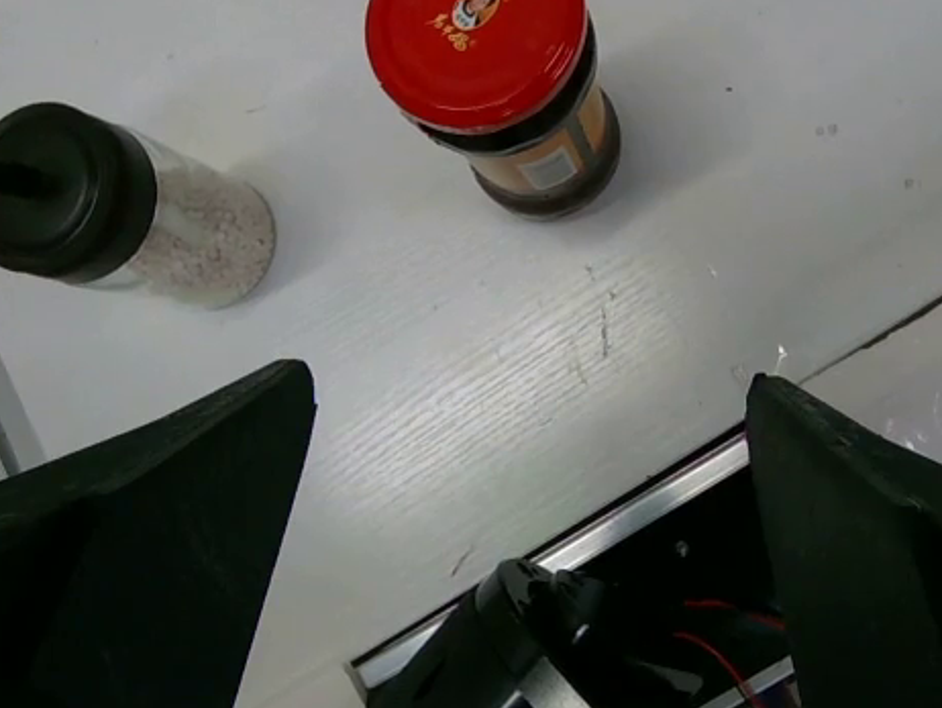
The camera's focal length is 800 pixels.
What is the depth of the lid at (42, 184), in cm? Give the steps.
Real size ≈ 6.4 cm
Endpoints: (18, 110), (73, 280)
Size in the image = √((73 - 18)² + (280 - 110)²) = 179 px
Distance from the camera = focal length · real size / size in the image = 800 · 6.4 / 179 = 28.6 cm
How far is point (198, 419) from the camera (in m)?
0.111
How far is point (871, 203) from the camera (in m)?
0.336
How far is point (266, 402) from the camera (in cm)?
12.7
